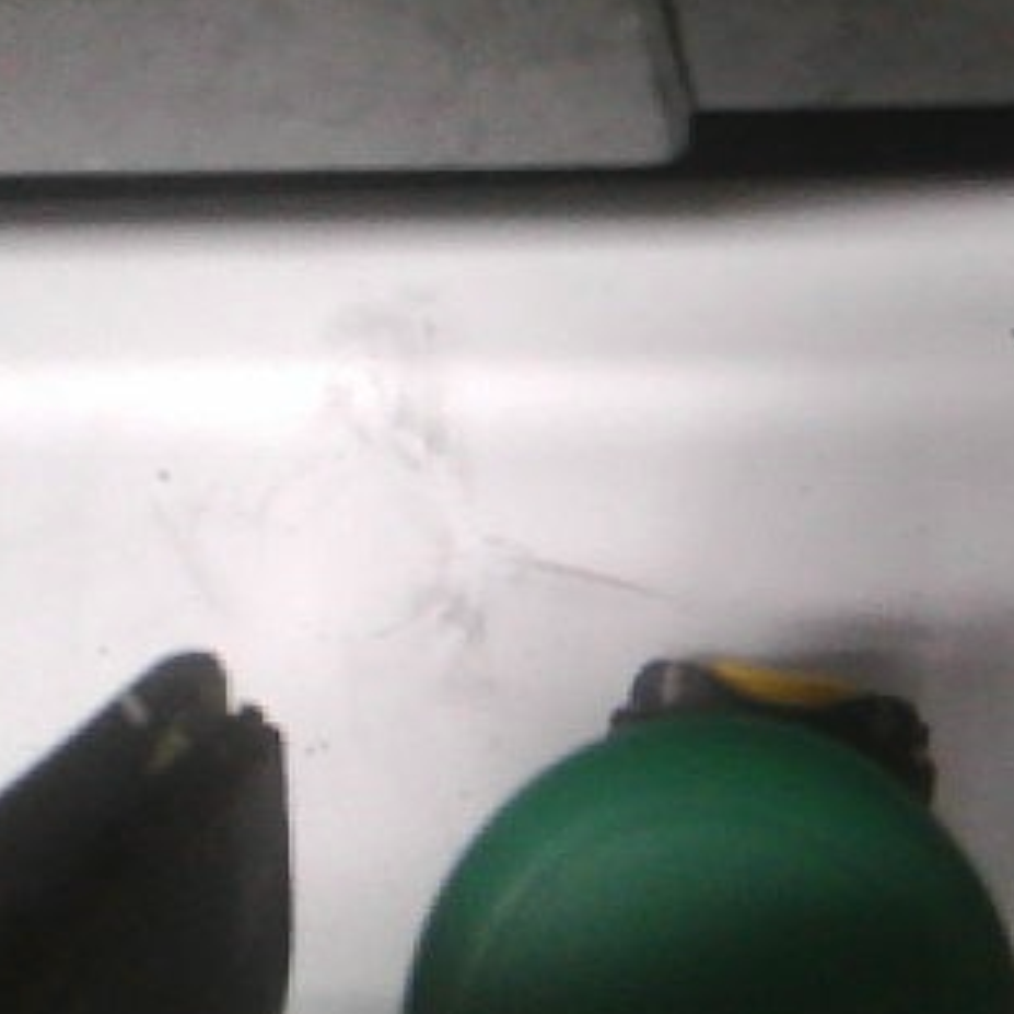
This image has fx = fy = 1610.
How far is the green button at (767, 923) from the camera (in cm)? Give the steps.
Actual size ≈ 3.7 cm
Opposite edges: (424, 923), (1005, 923)
Size in the image = 1005 - 424 = 581 px
Distance from the camera = focal length × actual size / size in the image = 1610 × 3.7 / 581 = 10.3 cm
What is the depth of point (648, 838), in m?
0.103
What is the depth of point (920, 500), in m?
0.182
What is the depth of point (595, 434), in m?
0.186
